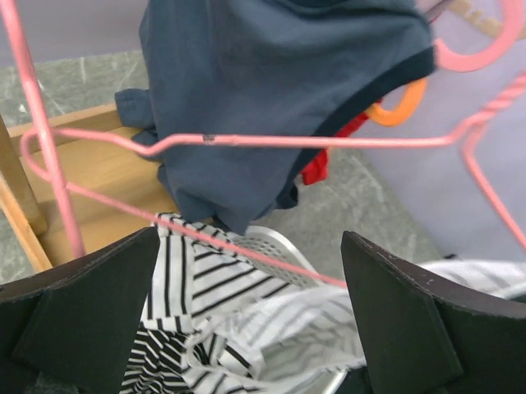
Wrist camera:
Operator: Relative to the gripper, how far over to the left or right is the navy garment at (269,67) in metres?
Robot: 0.01 m to the right
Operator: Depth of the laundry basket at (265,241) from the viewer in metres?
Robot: approx. 0.48 m
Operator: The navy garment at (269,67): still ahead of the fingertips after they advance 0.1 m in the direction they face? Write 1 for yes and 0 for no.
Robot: 1
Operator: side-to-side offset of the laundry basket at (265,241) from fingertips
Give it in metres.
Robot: 0.01 m to the right
